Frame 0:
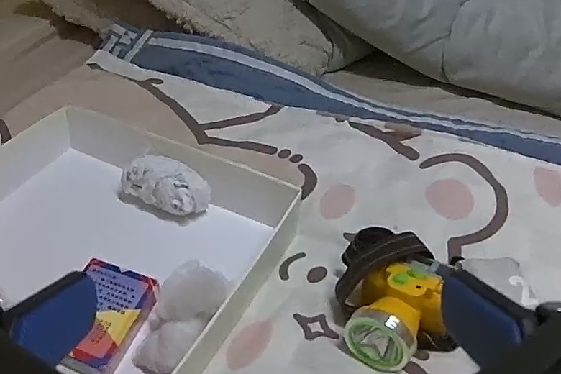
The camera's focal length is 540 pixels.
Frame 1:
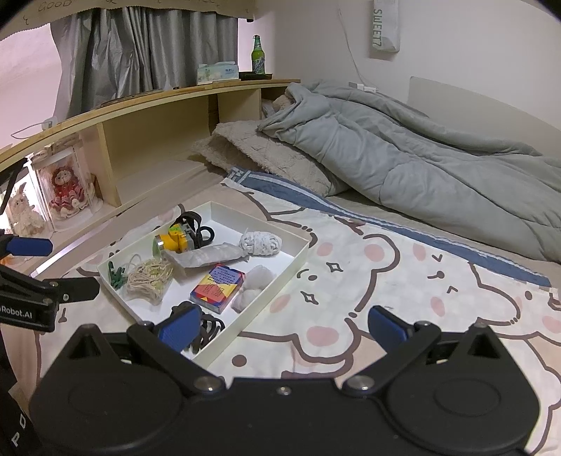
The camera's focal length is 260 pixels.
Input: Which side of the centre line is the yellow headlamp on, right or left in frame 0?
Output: Right
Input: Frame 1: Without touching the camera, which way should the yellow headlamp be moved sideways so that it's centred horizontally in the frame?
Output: Right
